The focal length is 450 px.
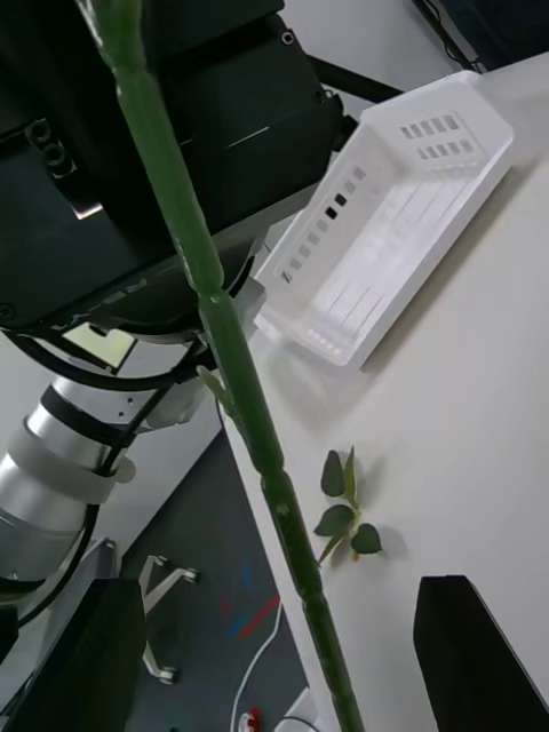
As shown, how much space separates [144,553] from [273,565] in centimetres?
235.4

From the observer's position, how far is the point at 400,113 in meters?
0.61

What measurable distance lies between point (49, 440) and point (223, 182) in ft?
0.69

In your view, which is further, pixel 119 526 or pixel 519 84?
pixel 119 526

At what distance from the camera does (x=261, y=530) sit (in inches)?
22.12

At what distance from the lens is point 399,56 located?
6.594 ft

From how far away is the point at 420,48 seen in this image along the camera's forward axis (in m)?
2.02

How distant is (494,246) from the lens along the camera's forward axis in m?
0.48

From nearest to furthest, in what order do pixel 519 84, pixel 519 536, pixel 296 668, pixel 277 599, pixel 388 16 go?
pixel 519 536, pixel 519 84, pixel 296 668, pixel 277 599, pixel 388 16

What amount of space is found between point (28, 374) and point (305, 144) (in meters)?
2.33

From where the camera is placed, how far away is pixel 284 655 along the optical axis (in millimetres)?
1409

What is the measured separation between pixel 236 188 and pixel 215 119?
0.02m

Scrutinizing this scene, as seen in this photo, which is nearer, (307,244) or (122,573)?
(307,244)

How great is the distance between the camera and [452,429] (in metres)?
0.41

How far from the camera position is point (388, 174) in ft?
2.37

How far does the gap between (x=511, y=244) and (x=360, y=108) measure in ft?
6.28

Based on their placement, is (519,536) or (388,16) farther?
(388,16)

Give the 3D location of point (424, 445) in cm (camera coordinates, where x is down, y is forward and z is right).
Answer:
(7.3, 42.1, 14.7)

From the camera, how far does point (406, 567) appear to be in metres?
0.37

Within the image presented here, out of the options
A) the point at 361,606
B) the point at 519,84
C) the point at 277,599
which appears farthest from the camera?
the point at 277,599

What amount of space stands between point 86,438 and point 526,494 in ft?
1.00

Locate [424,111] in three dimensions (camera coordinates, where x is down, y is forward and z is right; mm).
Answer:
(-328, 570, 200)

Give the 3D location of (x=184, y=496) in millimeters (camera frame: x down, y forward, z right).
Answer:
(734, 2550, -477)
